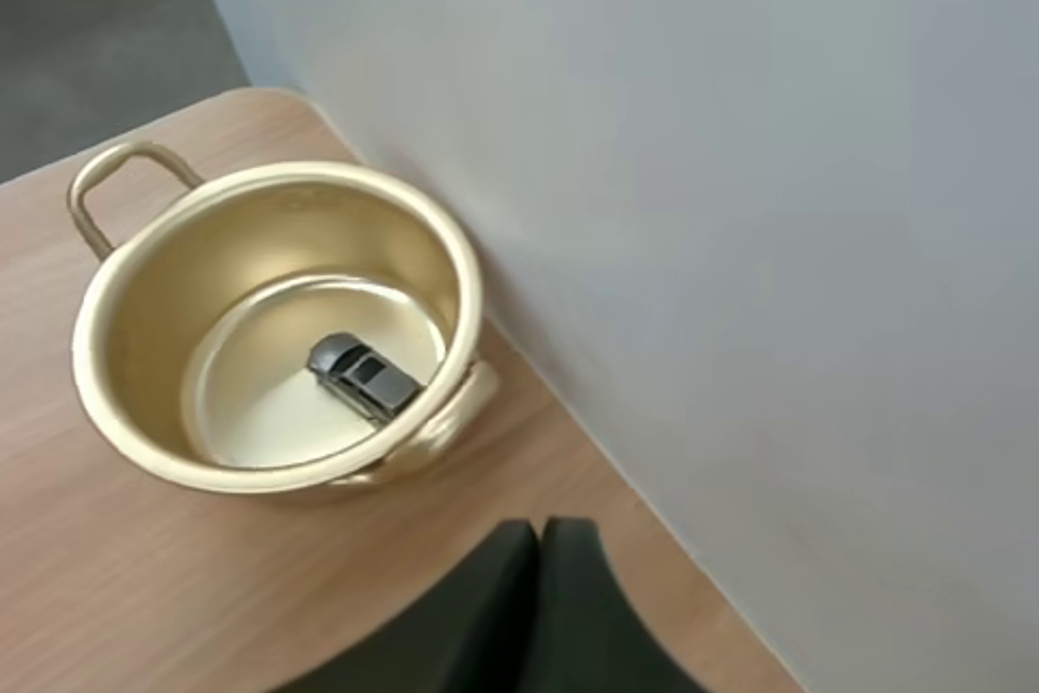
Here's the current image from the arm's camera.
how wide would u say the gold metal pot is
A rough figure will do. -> 0.16 m.
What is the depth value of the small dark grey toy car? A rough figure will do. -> 0.38 m.
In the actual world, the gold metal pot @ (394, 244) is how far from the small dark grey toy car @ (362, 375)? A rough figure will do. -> 0.07 m.
